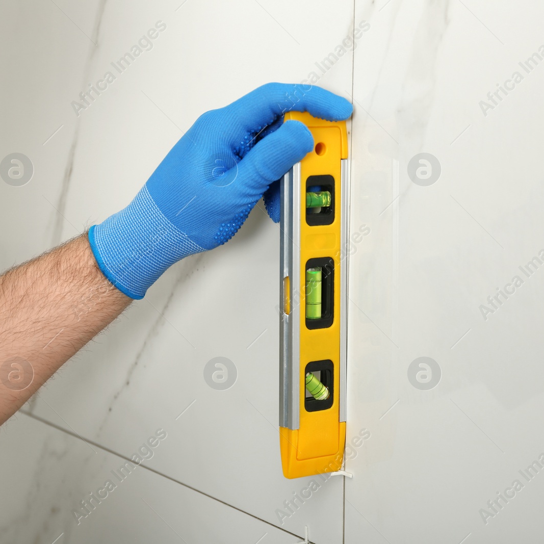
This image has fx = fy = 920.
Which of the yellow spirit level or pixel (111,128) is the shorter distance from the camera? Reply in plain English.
Weighing the yellow spirit level against pixel (111,128) for camera distance, the nearer is the yellow spirit level.
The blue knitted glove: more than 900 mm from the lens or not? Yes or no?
no
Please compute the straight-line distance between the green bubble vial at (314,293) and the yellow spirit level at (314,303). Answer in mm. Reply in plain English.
The estimated distance from the yellow spirit level at (314,303) to the green bubble vial at (314,293) is 6 mm.
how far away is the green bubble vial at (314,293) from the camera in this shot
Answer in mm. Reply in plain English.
From the lens, the green bubble vial at (314,293) is about 578 mm away.
